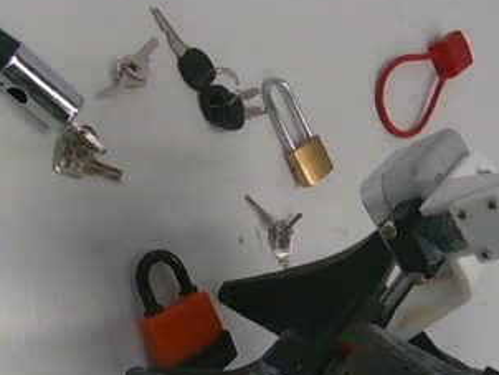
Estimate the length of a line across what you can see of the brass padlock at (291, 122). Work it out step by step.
Real size ≈ 7.4 cm
Opposite edges: (271, 78), (318, 181)
Size in the image = √((318 - 271)² + (181 - 78)²) = 113 px
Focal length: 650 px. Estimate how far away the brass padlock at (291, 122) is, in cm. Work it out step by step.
Distance = focal length · real size / size in the image = 650 · 7.4 / 113 = 42.6 cm
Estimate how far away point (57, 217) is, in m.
0.318
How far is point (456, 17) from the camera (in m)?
0.596
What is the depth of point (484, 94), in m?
0.618
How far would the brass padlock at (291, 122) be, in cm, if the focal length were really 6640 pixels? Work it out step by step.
Distance = focal length · real size / size in the image = 6640 · 7.4 / 113 = 434.8 cm
